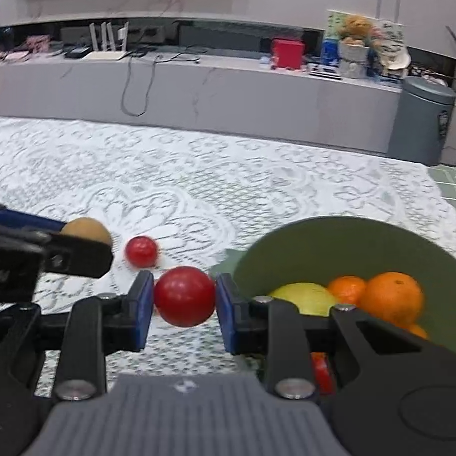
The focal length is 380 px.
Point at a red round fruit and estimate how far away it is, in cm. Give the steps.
Pixel: (185, 290)
Opposite edges: (184, 266), (184, 326)
Size in pixels = 326 - 266 = 60 px
Real size ≈ 2.5 cm
Distance from the camera = focal length · real size / size in pixels = 380 · 2.5 / 60 = 15.8 cm
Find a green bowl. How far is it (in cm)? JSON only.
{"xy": [320, 249], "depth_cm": 28.5}
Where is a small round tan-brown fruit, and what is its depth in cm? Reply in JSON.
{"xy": [93, 227], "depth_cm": 19.2}
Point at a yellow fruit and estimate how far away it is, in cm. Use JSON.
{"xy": [312, 299], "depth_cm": 23.7}
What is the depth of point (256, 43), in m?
1.757
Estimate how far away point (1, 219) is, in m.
0.172
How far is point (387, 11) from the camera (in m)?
1.471
